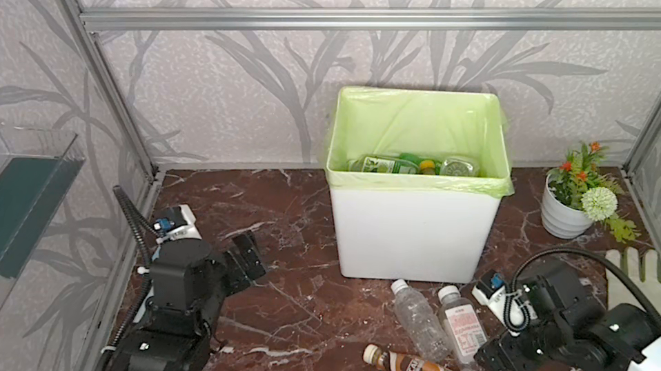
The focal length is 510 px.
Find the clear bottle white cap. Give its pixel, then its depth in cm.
(421, 325), 95.5 cm
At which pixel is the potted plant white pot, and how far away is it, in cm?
(579, 194), 100.5 cm
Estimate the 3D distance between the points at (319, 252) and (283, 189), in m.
0.211
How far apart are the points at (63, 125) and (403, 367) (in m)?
0.773
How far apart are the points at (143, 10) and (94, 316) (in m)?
0.616
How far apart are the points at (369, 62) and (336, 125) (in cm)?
27.2
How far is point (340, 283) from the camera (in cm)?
103.3
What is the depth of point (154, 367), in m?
0.518
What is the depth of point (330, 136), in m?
0.848
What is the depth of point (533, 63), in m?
1.077
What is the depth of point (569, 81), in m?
1.114
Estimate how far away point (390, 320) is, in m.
0.977
